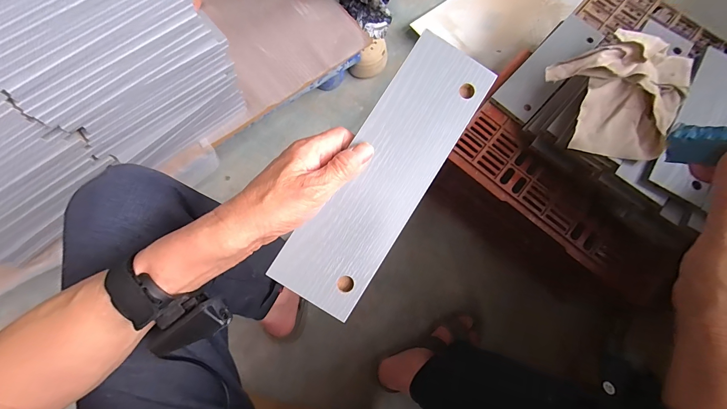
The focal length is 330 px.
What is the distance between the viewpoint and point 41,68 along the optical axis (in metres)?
0.422

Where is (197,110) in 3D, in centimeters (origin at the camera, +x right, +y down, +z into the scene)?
(-31.7, -18.0, 63.9)

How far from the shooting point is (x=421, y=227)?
812mm

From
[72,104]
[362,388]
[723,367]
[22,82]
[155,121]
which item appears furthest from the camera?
[362,388]

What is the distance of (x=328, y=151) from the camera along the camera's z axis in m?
0.298

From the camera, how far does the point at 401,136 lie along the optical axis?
30.7 cm

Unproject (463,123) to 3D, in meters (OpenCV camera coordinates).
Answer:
(0.093, -0.075, 0.310)

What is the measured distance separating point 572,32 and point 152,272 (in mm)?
796

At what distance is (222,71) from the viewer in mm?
614

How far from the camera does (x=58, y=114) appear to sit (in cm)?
47.4

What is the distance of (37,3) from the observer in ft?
1.218

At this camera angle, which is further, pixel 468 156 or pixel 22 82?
pixel 468 156

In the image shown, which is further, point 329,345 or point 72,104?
point 329,345

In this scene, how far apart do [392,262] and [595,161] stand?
46.0 cm

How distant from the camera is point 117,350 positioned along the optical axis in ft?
0.917

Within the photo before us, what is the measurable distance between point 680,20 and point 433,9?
0.538 m

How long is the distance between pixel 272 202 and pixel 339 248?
7.5cm

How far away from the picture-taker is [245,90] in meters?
0.744

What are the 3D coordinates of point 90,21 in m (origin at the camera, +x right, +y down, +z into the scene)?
(-0.342, -0.229, 0.418)

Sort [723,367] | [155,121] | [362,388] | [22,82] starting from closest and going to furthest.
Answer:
1. [723,367]
2. [22,82]
3. [155,121]
4. [362,388]

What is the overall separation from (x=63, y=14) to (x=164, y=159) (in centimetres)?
31.7

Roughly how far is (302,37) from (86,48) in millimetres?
447

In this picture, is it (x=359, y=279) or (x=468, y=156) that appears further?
(x=468, y=156)
